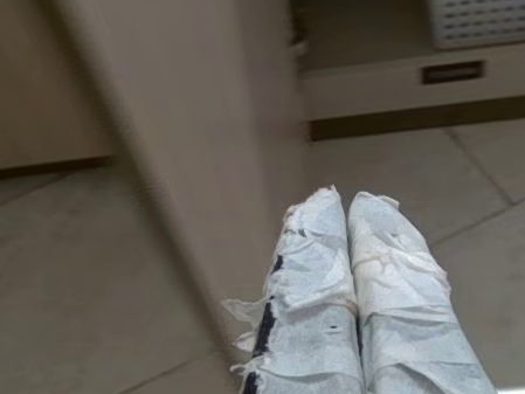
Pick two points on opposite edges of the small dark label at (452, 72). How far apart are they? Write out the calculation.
Real size: about 7.0 cm
Opposite edges: (422, 75), (483, 69)
Size in pixels = sqrt((483 - 422)^2 + (75 - 69)^2) = 61 px
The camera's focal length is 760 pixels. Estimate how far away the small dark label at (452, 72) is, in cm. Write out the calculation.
Distance from the camera = focal length * real size / size in pixels = 760 * 7.0 / 61 = 87.2 cm
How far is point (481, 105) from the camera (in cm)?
93.0
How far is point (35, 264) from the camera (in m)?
0.94
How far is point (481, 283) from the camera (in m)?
0.83
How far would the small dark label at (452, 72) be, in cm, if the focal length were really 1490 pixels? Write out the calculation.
Distance from the camera = focal length * real size / size in pixels = 1490 * 7.0 / 61 = 171.0 cm
